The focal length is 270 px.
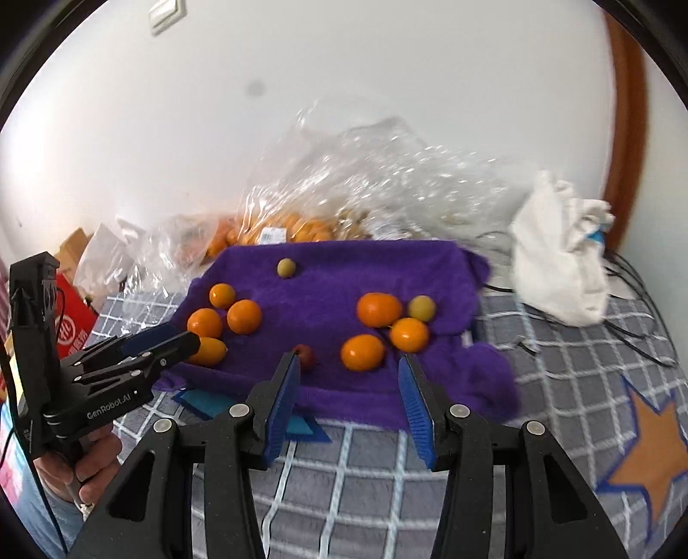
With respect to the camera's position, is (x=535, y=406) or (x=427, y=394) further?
(x=535, y=406)

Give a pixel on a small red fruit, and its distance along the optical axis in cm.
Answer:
[306,356], 22.7 cm

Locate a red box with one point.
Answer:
[73,327]

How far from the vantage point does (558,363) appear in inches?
7.41

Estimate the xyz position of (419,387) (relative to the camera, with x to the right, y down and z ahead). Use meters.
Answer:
(0.026, 0.034, 0.089)

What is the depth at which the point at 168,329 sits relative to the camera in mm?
199

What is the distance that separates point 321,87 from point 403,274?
12.06 inches

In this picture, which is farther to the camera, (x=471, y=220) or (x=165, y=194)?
(x=165, y=194)

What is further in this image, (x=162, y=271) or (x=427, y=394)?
(x=162, y=271)

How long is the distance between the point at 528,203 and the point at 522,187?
101 millimetres

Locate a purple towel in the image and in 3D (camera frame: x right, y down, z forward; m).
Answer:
[344,275], at (-0.005, -0.021, 0.331)

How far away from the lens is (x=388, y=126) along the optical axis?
0.344 m

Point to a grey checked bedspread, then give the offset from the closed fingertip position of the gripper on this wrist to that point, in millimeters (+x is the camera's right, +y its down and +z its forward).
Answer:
(366, 473), offset (12, 95, 31)

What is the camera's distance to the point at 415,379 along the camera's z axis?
9.5cm

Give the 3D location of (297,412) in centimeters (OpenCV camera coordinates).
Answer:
(-4.2, 9.9, 20.2)

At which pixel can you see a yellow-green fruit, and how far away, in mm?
[422, 308], 245 mm

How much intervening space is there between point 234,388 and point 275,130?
0.387m

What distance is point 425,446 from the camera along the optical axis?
6.9 cm

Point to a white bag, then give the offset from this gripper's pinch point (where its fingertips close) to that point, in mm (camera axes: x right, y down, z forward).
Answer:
(559, 267), offset (209, -62, 73)

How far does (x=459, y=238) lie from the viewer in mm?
348

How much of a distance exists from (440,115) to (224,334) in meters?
0.426

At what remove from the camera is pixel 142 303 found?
348mm

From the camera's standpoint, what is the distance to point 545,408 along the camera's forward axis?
15.9cm
